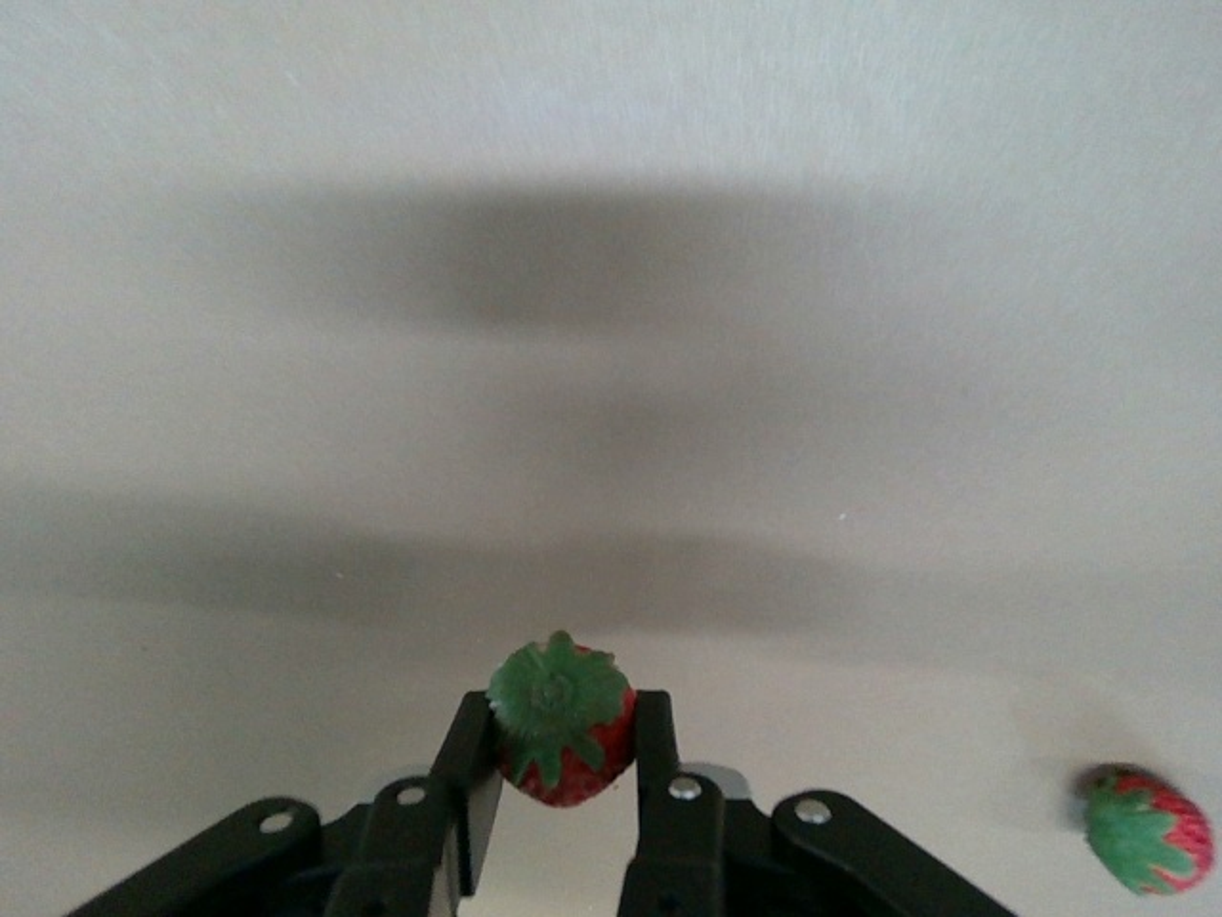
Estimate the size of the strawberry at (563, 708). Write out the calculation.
Physical span ≈ 3.2 cm
Endpoints: (551, 636), (580, 802)
Span in the image = √((580 − 551)² + (802 − 636)²) = 169 px
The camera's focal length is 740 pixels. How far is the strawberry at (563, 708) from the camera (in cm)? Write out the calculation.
Distance from the camera = focal length × physical span / span in the image = 740 × 3.2 / 169 = 14.0 cm
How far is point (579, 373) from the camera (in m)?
0.193
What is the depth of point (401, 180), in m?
0.178
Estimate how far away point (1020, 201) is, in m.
0.167
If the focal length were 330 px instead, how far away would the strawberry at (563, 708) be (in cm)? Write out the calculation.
Distance from the camera = focal length × physical span / span in the image = 330 × 3.2 / 169 = 6.2 cm
